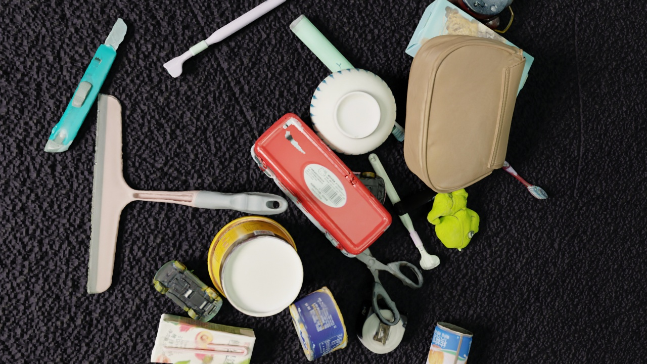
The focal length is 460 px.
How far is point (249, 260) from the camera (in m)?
0.52
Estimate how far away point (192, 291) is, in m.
0.57
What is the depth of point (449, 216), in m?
0.66
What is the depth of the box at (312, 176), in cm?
60.4
